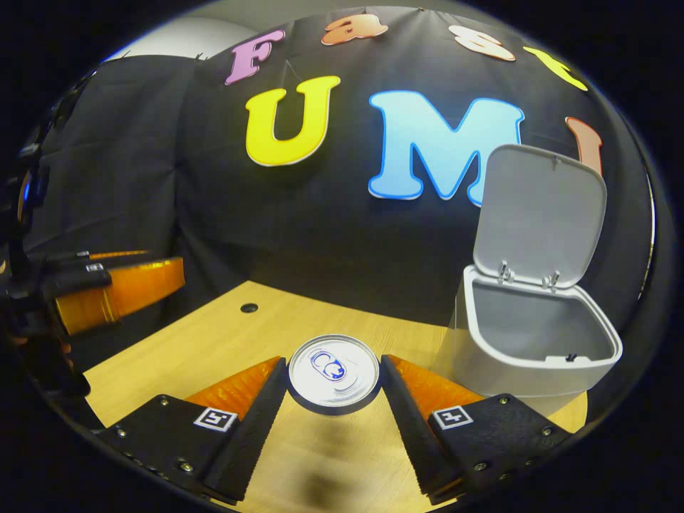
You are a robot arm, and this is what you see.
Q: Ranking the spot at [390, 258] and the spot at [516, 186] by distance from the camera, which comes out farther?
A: the spot at [390, 258]
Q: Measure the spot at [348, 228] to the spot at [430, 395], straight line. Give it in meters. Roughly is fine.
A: 0.48 m
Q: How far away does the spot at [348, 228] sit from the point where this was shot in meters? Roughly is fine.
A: 0.54 m
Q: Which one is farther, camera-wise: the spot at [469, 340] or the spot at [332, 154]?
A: the spot at [332, 154]
